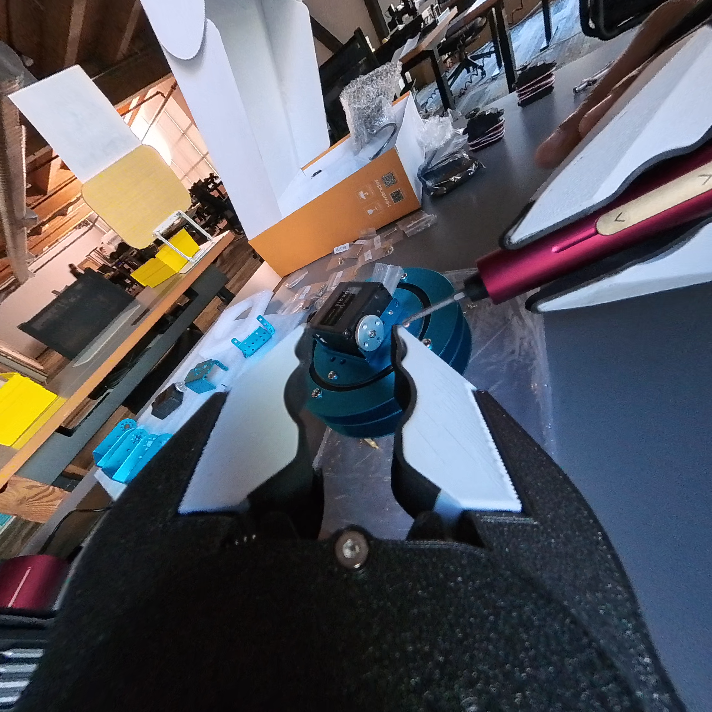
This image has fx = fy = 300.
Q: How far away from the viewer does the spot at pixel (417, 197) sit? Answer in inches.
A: 16.7 in.
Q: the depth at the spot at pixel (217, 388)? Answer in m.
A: 0.419 m.
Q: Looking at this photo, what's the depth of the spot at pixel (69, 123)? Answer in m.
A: 0.878 m.
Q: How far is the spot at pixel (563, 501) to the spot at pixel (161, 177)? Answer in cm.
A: 148.1 cm.
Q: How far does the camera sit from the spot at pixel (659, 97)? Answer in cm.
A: 8.1 cm.
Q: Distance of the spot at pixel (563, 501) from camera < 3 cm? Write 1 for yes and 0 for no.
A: 0
